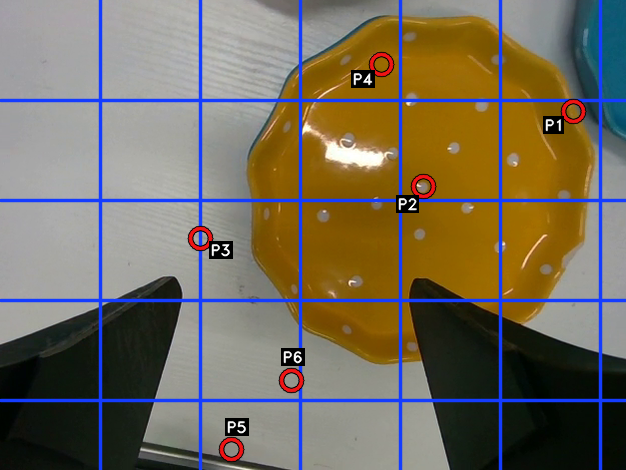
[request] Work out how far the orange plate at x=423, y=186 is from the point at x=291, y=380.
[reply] 16.7 cm
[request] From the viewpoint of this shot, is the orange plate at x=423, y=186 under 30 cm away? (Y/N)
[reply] Y
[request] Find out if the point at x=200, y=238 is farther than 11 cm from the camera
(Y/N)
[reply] Y
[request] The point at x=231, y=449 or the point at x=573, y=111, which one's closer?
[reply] the point at x=573, y=111
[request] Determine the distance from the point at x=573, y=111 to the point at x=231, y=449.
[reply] 32.2 cm
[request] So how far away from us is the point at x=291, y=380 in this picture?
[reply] 28.5 cm
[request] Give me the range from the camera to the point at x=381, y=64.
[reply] 21.0 cm
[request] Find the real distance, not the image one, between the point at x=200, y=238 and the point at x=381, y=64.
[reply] 15.1 cm
